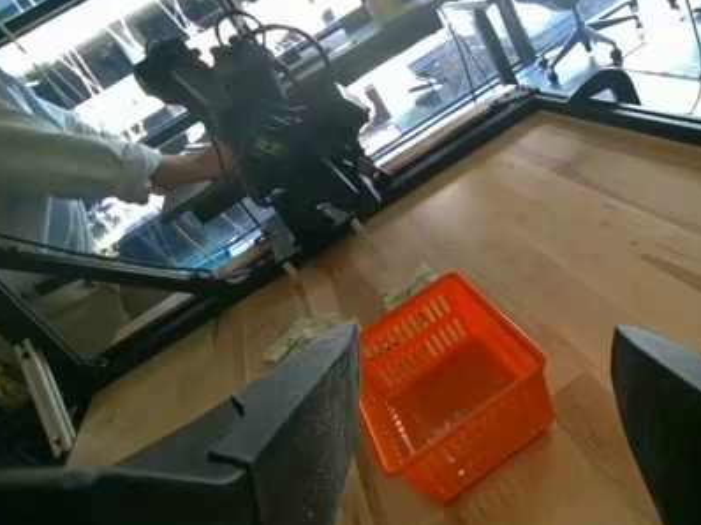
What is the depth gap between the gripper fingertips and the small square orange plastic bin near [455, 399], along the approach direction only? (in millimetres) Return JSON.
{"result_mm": 259}
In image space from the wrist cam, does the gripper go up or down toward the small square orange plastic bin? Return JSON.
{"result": "down"}
